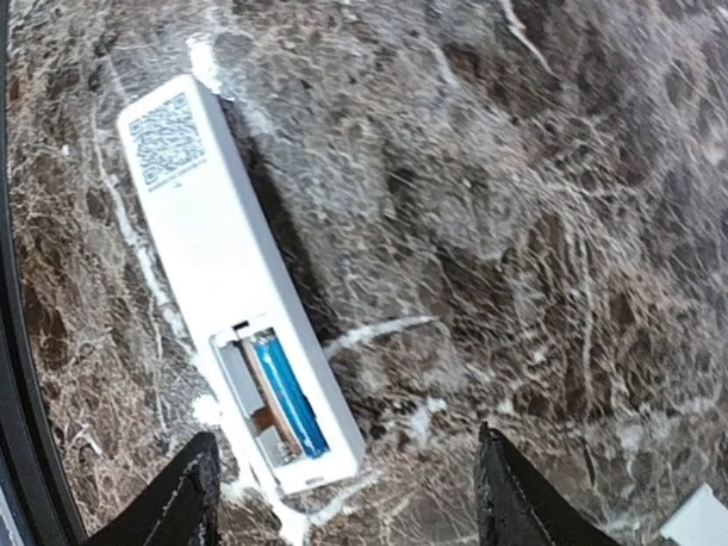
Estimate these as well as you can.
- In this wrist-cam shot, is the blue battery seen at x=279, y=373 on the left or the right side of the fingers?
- left
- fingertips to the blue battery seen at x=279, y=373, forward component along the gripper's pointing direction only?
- 4.7 centimeters
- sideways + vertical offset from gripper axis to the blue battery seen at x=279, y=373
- 2.2 centimeters to the left, 2.2 centimeters down
